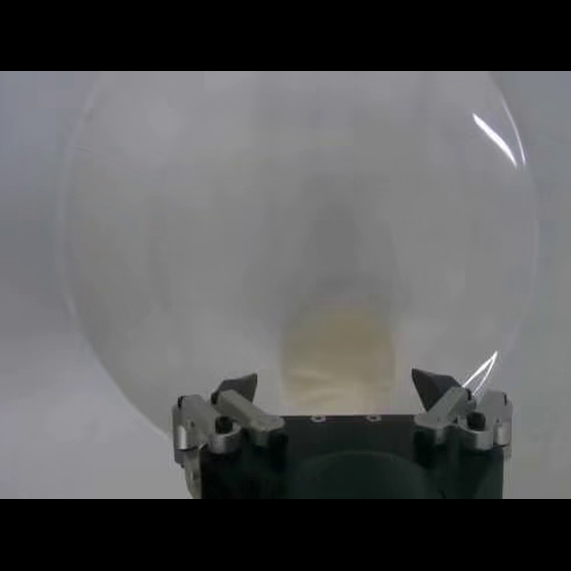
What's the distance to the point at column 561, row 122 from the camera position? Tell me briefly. Around 283 mm.
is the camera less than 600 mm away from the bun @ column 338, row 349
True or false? true
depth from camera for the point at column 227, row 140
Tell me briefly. Estimated at 245 mm.
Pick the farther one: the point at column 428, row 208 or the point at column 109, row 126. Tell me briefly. That's the point at column 428, row 208.
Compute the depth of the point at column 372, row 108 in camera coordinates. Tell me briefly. Roughly 255 mm from the viewpoint.
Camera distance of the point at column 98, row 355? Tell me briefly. Around 249 mm.
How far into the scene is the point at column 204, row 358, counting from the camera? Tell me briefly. Somewhere near 259 mm.
